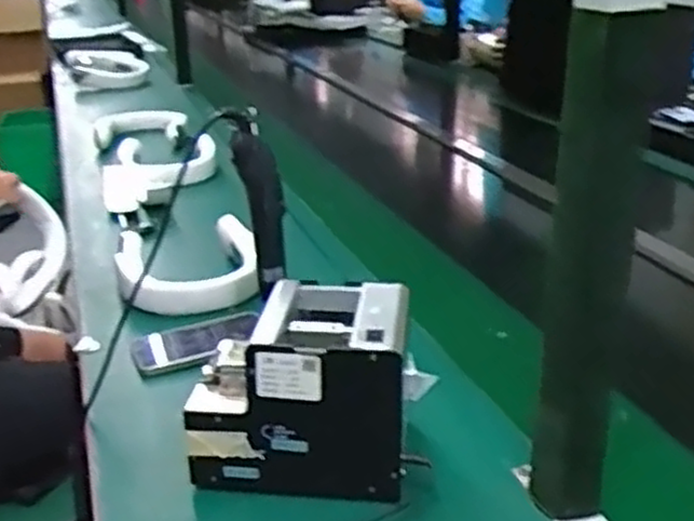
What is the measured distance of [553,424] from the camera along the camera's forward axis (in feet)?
2.10

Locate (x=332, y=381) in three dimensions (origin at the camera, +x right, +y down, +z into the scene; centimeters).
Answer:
(-1.1, 9.5, 62.8)

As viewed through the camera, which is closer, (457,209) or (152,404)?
(152,404)

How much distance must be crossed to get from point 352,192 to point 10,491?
27.80 inches

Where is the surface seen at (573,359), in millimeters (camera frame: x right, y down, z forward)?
(176, 77, 623)

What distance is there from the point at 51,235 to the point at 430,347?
2.087ft

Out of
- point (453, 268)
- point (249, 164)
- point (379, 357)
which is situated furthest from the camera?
point (453, 268)

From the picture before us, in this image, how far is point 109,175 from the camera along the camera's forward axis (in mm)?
1461

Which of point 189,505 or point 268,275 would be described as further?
point 268,275

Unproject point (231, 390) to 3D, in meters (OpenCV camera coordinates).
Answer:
(-0.100, 0.112, 0.686)

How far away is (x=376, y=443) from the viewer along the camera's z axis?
65.2 centimetres

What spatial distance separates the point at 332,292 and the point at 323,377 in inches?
4.64

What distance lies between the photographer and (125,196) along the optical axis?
1381mm

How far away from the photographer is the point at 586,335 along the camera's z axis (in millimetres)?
617

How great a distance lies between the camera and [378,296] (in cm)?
69.1

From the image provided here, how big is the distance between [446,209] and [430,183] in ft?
0.30

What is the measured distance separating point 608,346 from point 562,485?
4.85 inches

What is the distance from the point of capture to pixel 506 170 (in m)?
2.10

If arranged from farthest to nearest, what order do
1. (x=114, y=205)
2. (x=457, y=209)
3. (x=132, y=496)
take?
1. (x=457, y=209)
2. (x=114, y=205)
3. (x=132, y=496)

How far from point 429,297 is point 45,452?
1.946 feet

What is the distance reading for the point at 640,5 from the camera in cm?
50.5

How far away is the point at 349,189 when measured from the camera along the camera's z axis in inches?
54.37

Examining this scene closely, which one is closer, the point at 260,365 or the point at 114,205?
the point at 260,365
